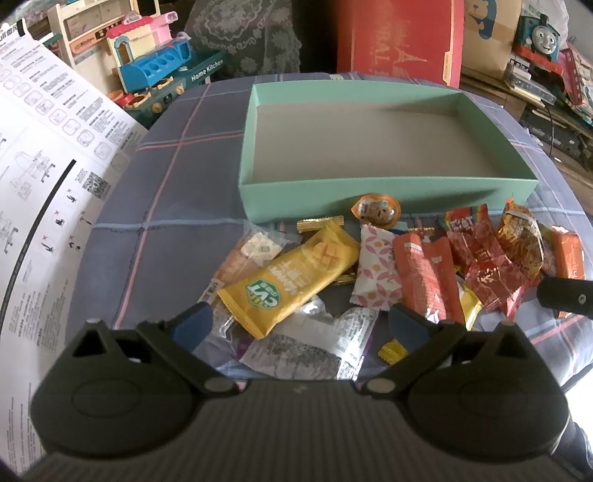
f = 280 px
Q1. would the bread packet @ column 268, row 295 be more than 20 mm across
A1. Yes

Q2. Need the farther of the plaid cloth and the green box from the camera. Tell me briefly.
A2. The green box lies farther out.

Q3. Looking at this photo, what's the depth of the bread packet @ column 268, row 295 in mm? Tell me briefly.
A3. Approximately 210 mm.

